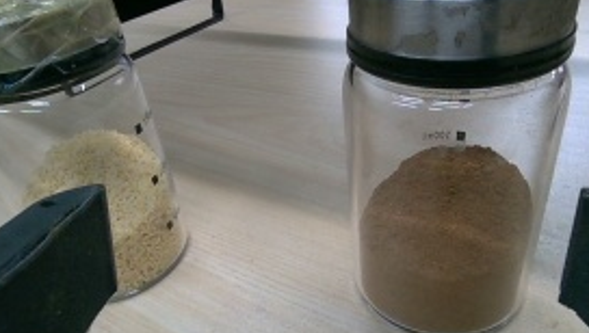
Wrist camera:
From this vantage point, how far off is the foil-wrapped lid at (x=29, y=29)? In centimetres, please. That's 13 cm.
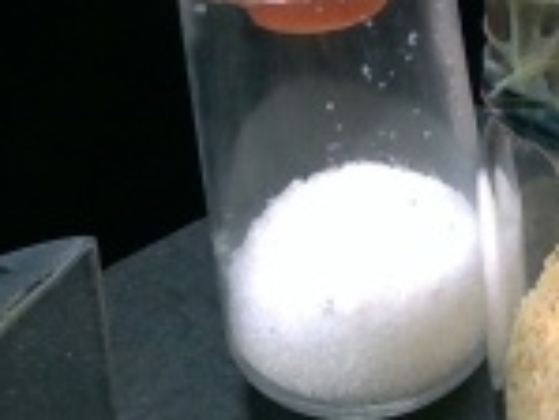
From this vantage point, how far off is pixel (x=455, y=204)? In centimetres, please. That's 17 cm.
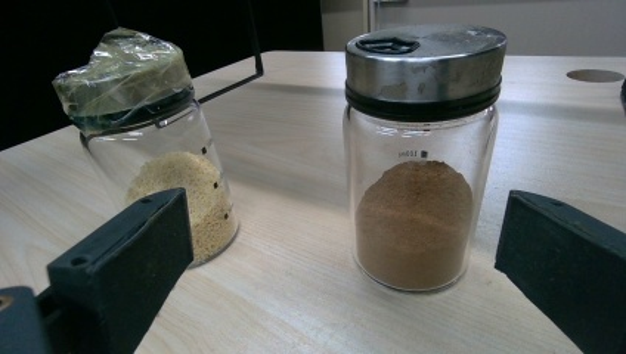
From this vantage point, how far off is the steel shaker lid at (x=427, y=71)? In centimetres, please. That's 10 cm.
